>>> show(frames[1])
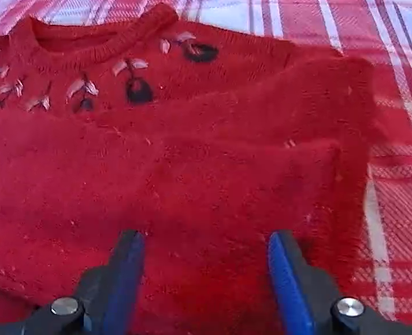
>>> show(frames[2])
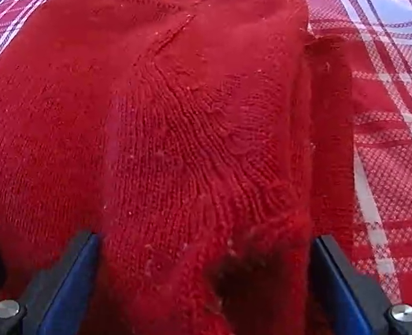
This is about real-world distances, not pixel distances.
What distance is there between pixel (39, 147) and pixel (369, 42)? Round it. 21 centimeters
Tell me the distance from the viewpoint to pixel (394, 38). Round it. 21 centimeters
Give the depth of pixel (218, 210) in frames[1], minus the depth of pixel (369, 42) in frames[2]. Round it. -6 centimeters
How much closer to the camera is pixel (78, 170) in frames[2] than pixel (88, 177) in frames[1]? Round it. 3 centimeters
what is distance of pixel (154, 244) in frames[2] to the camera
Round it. 11 centimeters
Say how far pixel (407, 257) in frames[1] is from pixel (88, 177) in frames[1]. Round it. 16 centimeters
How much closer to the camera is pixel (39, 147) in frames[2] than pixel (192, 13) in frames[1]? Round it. 13 centimeters
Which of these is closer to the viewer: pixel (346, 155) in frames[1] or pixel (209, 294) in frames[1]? Pixel (209, 294) in frames[1]
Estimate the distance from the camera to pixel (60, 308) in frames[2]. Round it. 8 centimeters
